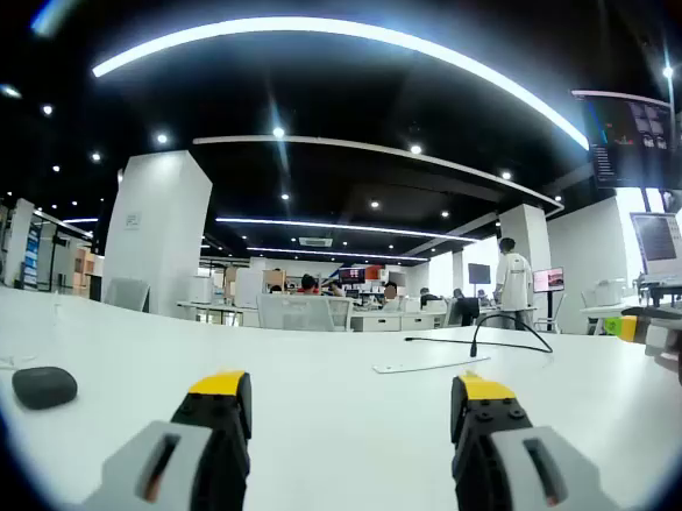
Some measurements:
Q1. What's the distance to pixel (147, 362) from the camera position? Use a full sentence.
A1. From the viewpoint of this photo, pixel (147, 362) is 0.323 m away.

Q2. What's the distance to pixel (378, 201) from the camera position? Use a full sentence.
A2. From the viewpoint of this photo, pixel (378, 201) is 4.811 m away.

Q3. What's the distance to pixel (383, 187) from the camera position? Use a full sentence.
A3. From the viewpoint of this photo, pixel (383, 187) is 4.287 m away.

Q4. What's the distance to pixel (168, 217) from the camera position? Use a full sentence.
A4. From the viewpoint of this photo, pixel (168, 217) is 2.186 m away.

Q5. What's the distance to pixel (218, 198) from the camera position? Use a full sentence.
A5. From the viewpoint of this photo, pixel (218, 198) is 4.469 m away.

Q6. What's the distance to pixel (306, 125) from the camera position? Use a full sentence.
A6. From the viewpoint of this photo, pixel (306, 125) is 2.711 m away.

